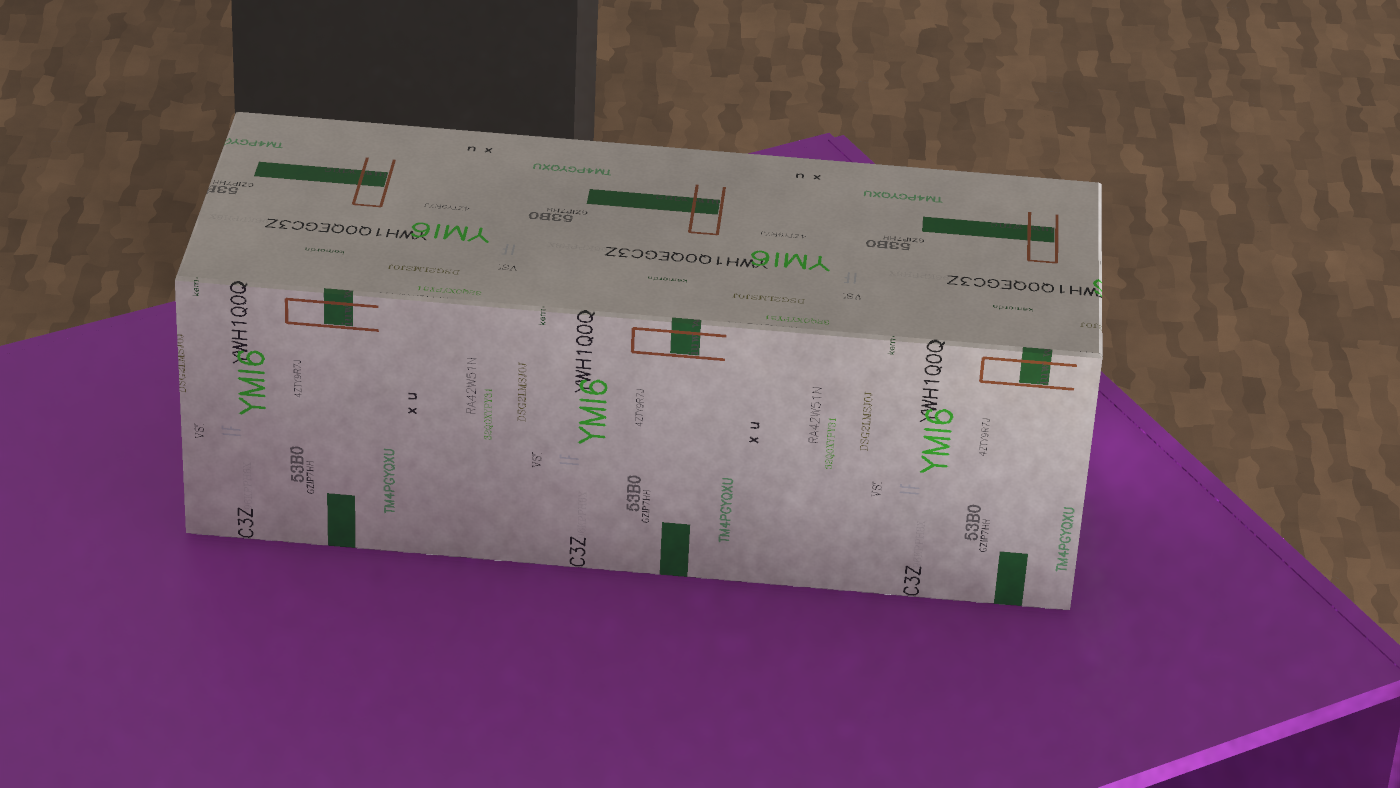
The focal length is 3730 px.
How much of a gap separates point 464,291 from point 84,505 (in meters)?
0.117

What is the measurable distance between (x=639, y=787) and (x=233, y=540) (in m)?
0.128

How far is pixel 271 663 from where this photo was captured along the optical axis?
845 mm

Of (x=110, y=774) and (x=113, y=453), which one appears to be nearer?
(x=110, y=774)

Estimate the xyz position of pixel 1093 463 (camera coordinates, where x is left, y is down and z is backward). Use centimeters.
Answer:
(-9.7, 1.7, -92.2)

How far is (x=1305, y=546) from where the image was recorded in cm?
262.8

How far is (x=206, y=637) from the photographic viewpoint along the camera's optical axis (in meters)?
0.852

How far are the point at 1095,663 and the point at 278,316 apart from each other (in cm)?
20.3

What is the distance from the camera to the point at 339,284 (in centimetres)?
84.1

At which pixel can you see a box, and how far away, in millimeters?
[642,359], 842 millimeters

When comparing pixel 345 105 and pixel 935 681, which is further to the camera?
pixel 345 105

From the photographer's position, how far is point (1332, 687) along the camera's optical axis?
0.855 metres

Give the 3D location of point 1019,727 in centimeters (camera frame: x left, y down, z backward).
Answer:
(-7.2, 7.5, -83.9)

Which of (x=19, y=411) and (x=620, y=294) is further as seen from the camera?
(x=19, y=411)

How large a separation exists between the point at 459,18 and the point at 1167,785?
5.305 feet

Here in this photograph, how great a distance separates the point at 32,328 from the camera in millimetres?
2778

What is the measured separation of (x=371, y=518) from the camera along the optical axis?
87.5 centimetres

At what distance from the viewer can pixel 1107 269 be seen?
290.9 cm
